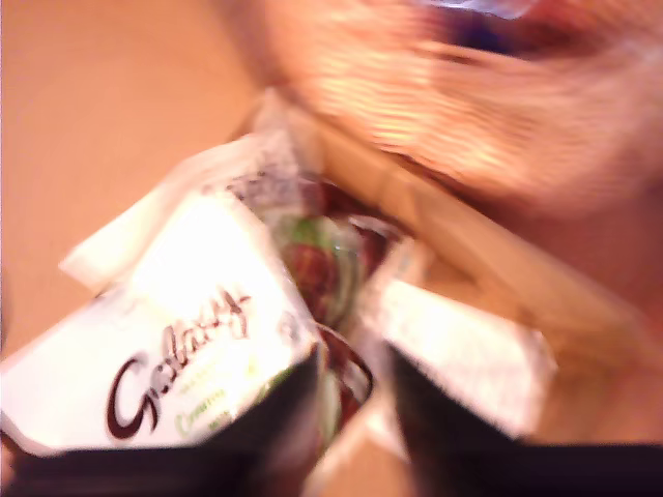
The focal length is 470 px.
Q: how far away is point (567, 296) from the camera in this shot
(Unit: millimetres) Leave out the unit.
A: 224
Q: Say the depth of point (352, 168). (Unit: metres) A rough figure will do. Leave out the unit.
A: 0.24
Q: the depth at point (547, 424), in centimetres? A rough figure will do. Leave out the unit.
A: 24
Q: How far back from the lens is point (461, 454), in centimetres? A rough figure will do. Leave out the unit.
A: 7
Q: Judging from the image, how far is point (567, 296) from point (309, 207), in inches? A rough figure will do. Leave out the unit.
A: 5
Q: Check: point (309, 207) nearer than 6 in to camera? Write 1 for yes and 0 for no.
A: 0
